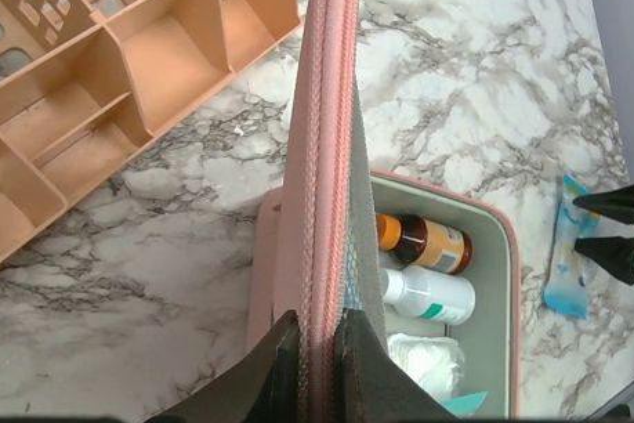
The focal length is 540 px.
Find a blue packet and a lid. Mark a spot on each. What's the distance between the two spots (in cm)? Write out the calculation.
Blue packet: at (565, 295), depth ≈ 68.3 cm
Lid: at (390, 230), depth ≈ 46.1 cm
Offset in the image plane ≈ 25.0 cm
Depth offset = 68.3 - 46.1 = 22.2 cm
Total distance = √(offset in the image plane² + depth offset²) = √(25.0² + 22.2²) = 33.4 cm
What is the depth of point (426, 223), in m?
0.475
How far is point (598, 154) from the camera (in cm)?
77.2
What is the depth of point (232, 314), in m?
0.409
